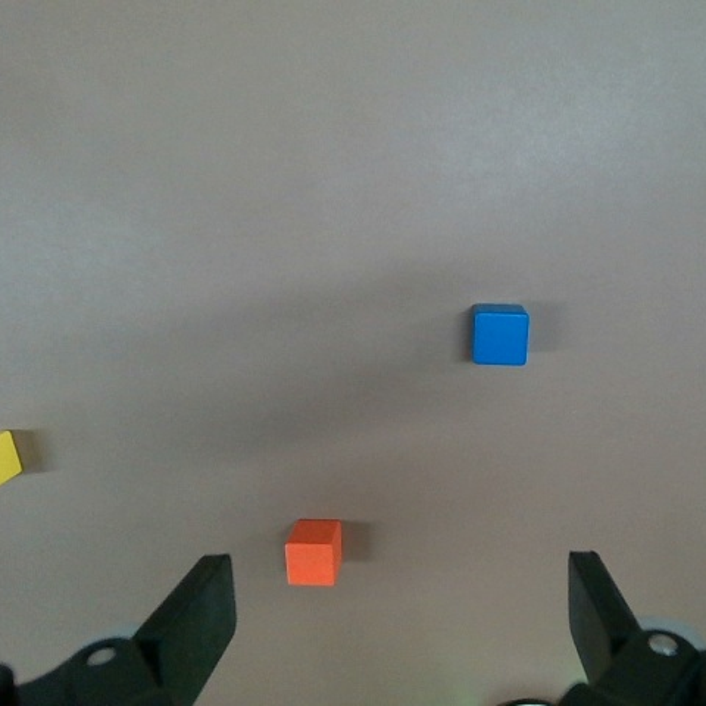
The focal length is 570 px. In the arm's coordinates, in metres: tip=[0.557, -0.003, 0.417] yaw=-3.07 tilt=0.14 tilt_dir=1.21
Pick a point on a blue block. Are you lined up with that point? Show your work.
Blue block: at (500, 333)
Going straight down, the gripper lands at: (448, 314)
Offset right in the picture ≈ 0.049 m
Offset up in the picture ≈ -0.010 m
Picture right, in the arm's axes = (cos(yaw), sin(yaw)) = (cos(-3.07), sin(-3.07)) = (-0.997, -0.072)
Picture up, in the arm's axes = (-sin(yaw), cos(yaw)) = (0.072, -0.997)
Move = offset right × picture right + offset up × picture up = 0.049 × (-0.997, -0.072) + (-0.010) × (0.072, -0.997) = (-0.050, 0.006) m
New position = tip + move = (0.557, -0.003) + (-0.050, 0.006) = (0.507, 0.003) m
Length of the move = √((-0.050)² + 0.006²) = 0.050 m
Lined up (within 0.02 m)? 0.050 ≥ 0.02, so no
